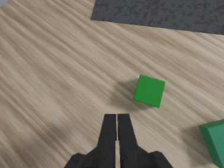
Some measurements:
How far must I push the gripper forward so the fingertips line up with the block at column 149, row 91? A rough figure will do.
37 mm
how much do i slide the jaws over and up or down so they're lined up on the block at column 149, row 91
A rough figure will do.
right: 37 mm, then up: 13 mm
